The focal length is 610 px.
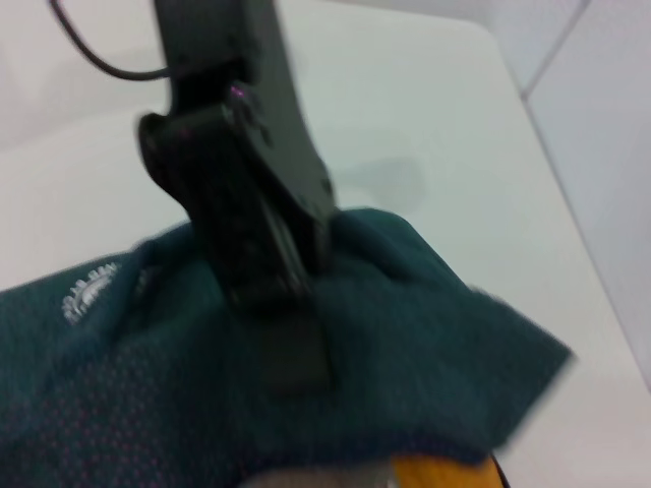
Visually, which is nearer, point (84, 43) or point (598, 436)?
point (598, 436)

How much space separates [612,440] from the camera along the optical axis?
0.436 metres

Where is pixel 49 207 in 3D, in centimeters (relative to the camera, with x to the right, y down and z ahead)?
(-20.2, -2.8, 44.4)

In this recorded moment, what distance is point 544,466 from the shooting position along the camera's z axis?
0.406 metres

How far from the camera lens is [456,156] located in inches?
23.60

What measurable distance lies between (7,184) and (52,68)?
0.419 ft

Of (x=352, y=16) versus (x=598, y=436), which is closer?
(x=598, y=436)

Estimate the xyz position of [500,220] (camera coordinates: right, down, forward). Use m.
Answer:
(0.150, -0.025, 0.550)

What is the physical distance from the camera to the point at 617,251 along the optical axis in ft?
1.509

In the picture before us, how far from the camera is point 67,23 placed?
1.810ft

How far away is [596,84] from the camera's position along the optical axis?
0.465 meters

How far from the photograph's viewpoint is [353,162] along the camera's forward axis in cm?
55.7

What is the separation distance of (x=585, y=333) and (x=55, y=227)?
40.9cm

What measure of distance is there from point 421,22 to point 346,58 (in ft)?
0.429

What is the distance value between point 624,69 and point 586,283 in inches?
7.13

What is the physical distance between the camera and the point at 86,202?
1.493 ft

